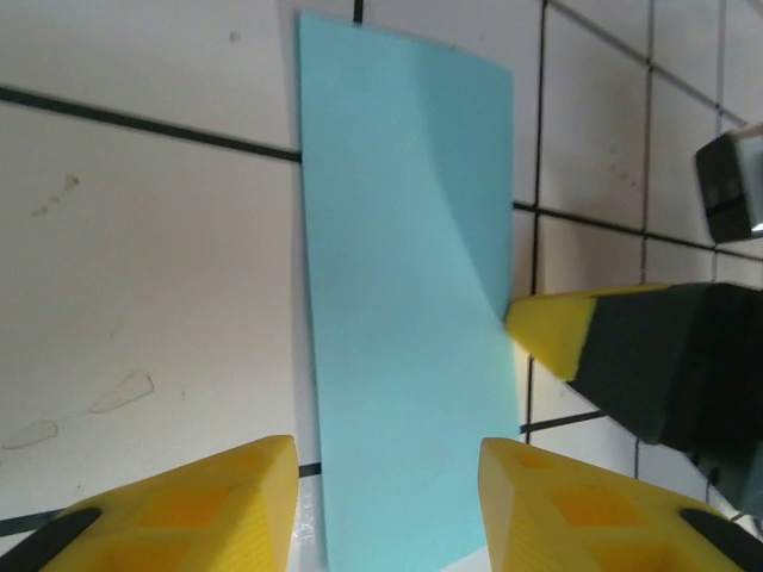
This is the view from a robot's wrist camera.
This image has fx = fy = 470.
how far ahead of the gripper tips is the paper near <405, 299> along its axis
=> 8.5 centimeters.
